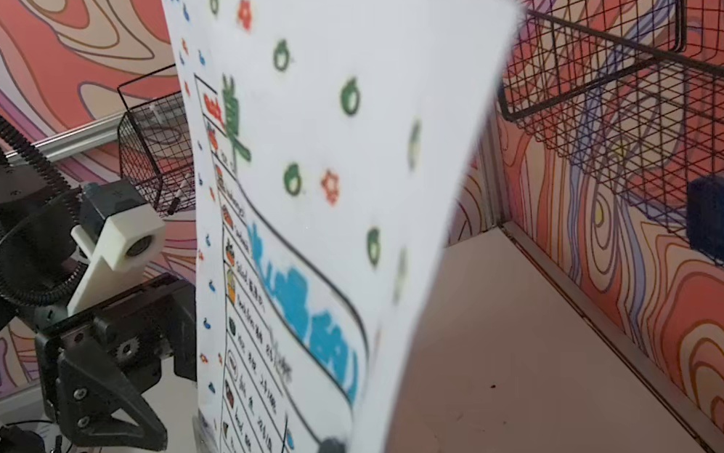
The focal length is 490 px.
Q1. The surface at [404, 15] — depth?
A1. 58 millimetres

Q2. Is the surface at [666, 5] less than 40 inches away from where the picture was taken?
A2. Yes

